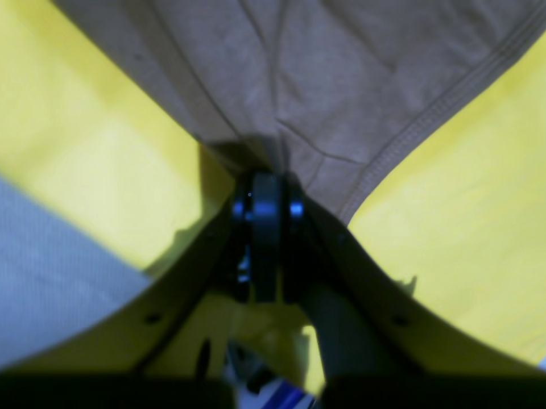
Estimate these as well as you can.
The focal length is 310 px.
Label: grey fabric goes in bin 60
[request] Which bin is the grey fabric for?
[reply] The grey fabric goes in bin 60.
[request] How far into the scene is the spot at pixel column 71, row 101, counting from the camera? A rough figure will do. Tell me briefly.
[reply] Estimated at 113 mm.
[request] Find the distance between the spot seen at column 334, row 73 and the camera. A rough figure will do. Tell me briefly.
[reply] I'd estimate 126 mm.
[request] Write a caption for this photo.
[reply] A dark gripper reaches toward wrinkled grey fabric on a yellow surface.
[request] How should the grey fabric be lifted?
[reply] Grip a fold firmly and lift it slowly so it doesn't slip or snag.
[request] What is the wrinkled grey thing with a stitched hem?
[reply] A piece of fabric
